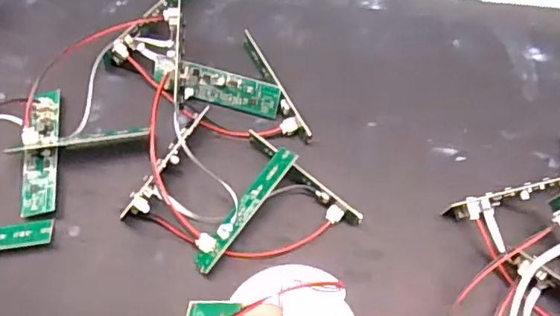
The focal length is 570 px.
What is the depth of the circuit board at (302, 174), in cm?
33.7
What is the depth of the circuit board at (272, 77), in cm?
36.1
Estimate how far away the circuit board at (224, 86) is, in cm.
35.6
